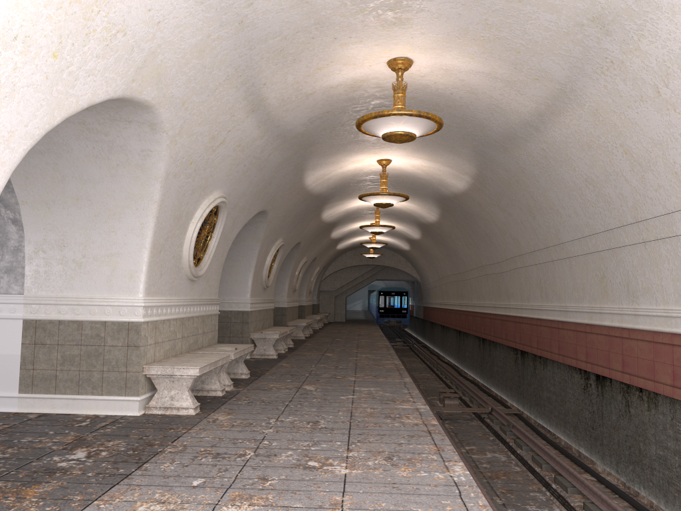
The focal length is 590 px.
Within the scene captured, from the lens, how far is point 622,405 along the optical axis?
7563mm

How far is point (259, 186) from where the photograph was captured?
939cm

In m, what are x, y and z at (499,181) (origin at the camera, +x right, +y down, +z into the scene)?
(2.71, -1.26, 10.05)

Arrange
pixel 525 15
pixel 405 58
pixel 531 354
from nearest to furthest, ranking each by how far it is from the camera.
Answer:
pixel 525 15, pixel 405 58, pixel 531 354

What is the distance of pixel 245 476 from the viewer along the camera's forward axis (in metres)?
4.15

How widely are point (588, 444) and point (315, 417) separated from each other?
472 cm

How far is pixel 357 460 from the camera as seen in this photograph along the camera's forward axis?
4595 millimetres

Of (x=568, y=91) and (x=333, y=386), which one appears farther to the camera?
(x=333, y=386)

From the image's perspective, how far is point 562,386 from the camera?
9.81m

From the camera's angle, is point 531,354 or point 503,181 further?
point 531,354

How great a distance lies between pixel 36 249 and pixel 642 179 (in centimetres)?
645

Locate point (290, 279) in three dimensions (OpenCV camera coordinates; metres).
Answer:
(-1.57, 0.74, 18.39)

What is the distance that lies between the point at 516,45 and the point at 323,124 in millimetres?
3381

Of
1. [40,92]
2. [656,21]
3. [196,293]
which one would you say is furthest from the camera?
[196,293]

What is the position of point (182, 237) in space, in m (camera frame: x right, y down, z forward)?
(-1.94, -0.22, 7.23)

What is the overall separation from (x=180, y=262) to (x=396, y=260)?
78.3 ft

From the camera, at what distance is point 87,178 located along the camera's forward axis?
6.00 meters

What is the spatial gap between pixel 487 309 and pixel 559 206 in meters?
7.07

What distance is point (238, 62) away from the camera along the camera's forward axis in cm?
555

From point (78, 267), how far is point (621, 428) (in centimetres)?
688

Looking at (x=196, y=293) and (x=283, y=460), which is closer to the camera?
(x=283, y=460)

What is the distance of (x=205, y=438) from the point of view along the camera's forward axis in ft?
17.1

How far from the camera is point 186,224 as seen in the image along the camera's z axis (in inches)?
285
